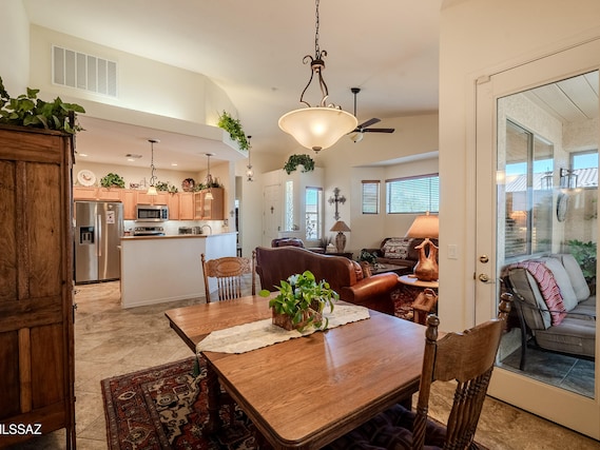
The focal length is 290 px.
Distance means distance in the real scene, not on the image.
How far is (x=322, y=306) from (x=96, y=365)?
2365 mm

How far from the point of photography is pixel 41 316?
1.52 metres

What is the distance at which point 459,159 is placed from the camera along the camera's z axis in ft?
7.85

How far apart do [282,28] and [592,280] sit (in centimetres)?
328

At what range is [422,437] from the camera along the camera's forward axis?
0.84 m

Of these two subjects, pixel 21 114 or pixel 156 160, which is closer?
pixel 21 114

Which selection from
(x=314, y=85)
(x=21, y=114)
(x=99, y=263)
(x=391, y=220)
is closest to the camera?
(x=21, y=114)

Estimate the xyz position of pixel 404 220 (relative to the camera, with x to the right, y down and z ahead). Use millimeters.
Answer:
(2449, -96, 7075)

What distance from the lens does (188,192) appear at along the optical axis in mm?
7222

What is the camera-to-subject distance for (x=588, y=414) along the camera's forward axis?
1860 mm

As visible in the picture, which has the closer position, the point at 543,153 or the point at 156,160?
the point at 543,153

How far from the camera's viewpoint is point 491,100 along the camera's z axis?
2.23m

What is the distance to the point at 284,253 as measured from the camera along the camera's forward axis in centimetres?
408

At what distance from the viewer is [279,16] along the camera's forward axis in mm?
2809

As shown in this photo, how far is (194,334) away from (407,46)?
11.8 ft

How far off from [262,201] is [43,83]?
5.95 metres

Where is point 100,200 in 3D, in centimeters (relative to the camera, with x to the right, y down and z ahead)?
(-416, -50, 595)

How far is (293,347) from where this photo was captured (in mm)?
1393

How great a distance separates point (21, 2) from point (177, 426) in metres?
4.05

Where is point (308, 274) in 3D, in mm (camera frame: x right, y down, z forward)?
(45, 285, 1692)

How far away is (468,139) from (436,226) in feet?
3.43

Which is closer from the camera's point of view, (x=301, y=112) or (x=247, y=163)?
(x=301, y=112)

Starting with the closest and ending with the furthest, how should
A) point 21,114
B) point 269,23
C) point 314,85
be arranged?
point 21,114, point 269,23, point 314,85
